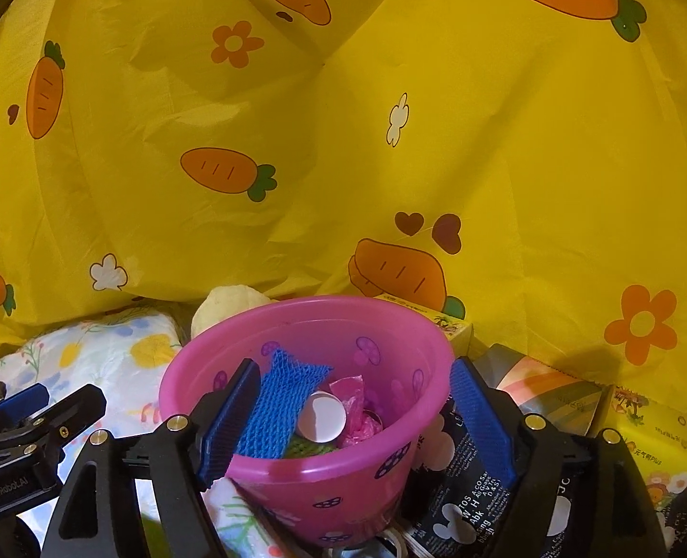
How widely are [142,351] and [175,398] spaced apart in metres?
0.205

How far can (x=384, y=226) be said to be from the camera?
1.255ft

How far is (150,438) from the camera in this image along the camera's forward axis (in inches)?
2.45

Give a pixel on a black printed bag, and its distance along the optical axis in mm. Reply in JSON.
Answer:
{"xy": [471, 493], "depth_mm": 241}

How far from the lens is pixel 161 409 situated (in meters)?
0.169

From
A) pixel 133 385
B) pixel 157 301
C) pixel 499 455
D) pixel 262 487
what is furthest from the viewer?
pixel 157 301

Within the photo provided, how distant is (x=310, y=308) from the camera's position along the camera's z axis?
34.1cm

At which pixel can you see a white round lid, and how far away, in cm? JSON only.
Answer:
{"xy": [322, 416], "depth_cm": 28.1}

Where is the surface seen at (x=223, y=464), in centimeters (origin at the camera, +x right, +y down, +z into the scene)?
(-3.7, 5.6, 7.2)

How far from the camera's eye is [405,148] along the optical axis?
1.060ft

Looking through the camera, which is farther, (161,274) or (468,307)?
(161,274)

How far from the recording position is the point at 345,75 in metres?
0.386

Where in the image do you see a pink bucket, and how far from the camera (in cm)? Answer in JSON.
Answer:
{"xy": [308, 474], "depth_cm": 12.3}

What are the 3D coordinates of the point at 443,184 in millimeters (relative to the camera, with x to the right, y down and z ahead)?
(113, -109, 312)

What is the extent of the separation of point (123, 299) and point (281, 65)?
0.477 meters

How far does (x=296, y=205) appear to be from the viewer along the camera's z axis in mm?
518

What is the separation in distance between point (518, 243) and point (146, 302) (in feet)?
1.934

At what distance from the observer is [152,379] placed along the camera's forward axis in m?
0.293

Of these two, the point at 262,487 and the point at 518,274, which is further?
the point at 518,274

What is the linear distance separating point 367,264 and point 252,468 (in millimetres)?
338

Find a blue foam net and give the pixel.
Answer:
(279, 407)
